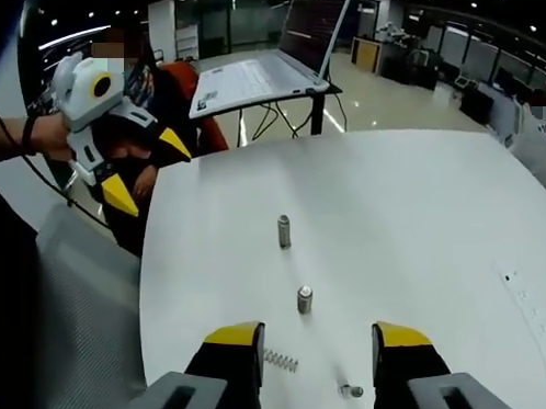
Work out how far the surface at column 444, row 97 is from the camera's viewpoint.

3.434 metres.

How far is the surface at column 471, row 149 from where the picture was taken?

0.522 metres.

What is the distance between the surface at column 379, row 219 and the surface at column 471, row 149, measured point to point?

0.525 metres.

